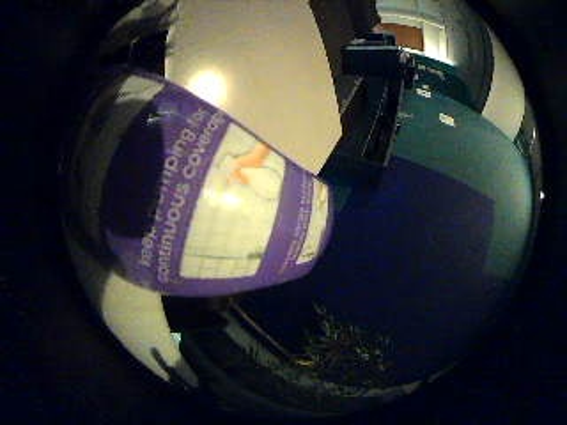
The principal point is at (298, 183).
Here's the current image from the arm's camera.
Find the depth of the spot at (401, 239).
The camera sees the spot at (401, 239) at a depth of 1.119 meters.

Find the depth of the spot at (328, 82).
The camera sees the spot at (328, 82) at a depth of 0.446 meters.

Find the depth of the spot at (411, 202).
The camera sees the spot at (411, 202) at a depth of 1.312 meters.

